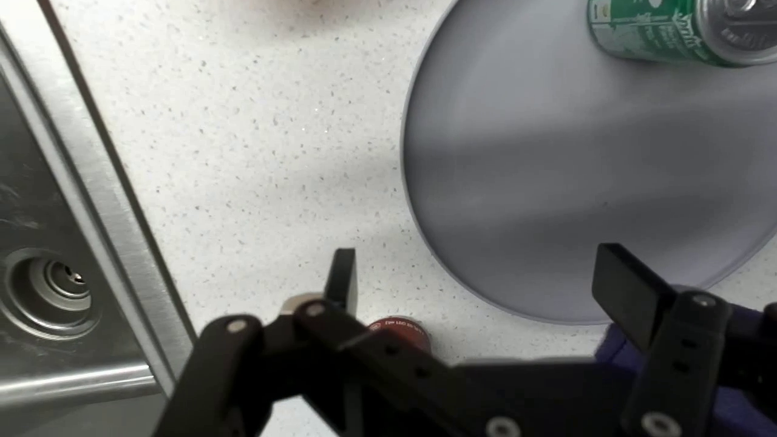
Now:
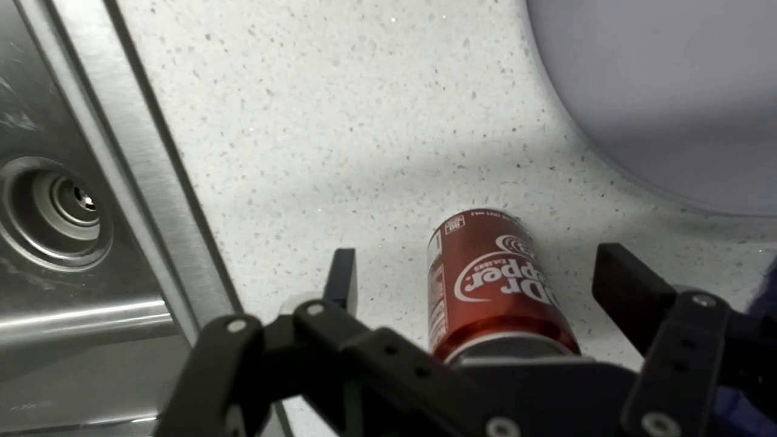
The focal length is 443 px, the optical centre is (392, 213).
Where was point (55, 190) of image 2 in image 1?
[48, 271]
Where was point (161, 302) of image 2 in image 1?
[144, 366]
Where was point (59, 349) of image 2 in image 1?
[51, 408]
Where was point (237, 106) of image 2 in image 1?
[215, 250]
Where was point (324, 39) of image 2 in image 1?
[277, 210]
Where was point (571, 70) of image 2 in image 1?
[442, 236]
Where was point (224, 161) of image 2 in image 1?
[205, 286]
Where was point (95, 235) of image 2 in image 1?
[86, 306]
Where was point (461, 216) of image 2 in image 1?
[376, 325]
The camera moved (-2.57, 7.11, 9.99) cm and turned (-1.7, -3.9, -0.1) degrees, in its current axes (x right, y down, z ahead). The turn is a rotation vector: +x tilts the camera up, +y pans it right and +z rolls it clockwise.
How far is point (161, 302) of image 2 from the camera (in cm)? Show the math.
Same point in image 1: (144, 366)
Lens distortion: small
Without the rotation = (144, 366) rotated by (1.7, 3.9, 0.1) degrees = (184, 346)
Parallax in y = 346 - 302 = 44 px
Pixels from centre = 346 - 213 = 133 px
Depth = (focal length * move down - pixels from centre * move ahead) / parallax = (443 * 7.11 - 133 * 9.99) / 44 = (3149.73 - 1328.67) / 44 = 1821.06 / 44 = 41.4 cm
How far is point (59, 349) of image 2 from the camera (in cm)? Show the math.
Same point in image 1: (51, 408)
Lens distortion: small
Without the rotation = (51, 408) rotated by (1.7, 3.9, 0.1) degrees = (100, 383)
Parallax in x = 100 - 59 = 41 px
Pixels from centre = 100 - 392 = -292 px
Depth = (focal length * move right - pixels from centre * move ahead) / parallax = (443 * (-2.57) - (-292) * 9.99) / 41 = (-1138.51 - (-2917.08)) / 41 = 1778.57 / 41 = 43.4 cm
